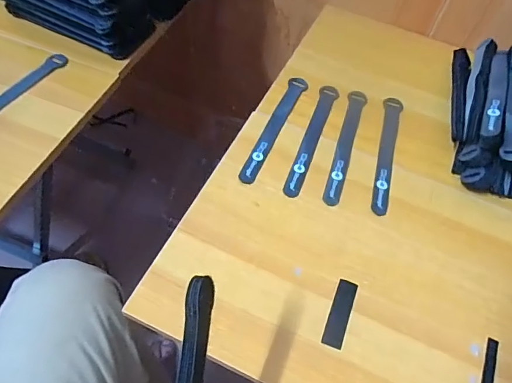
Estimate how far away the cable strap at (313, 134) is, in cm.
53.2
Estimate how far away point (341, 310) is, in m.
0.402
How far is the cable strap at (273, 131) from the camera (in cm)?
53.7
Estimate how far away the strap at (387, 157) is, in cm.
52.9
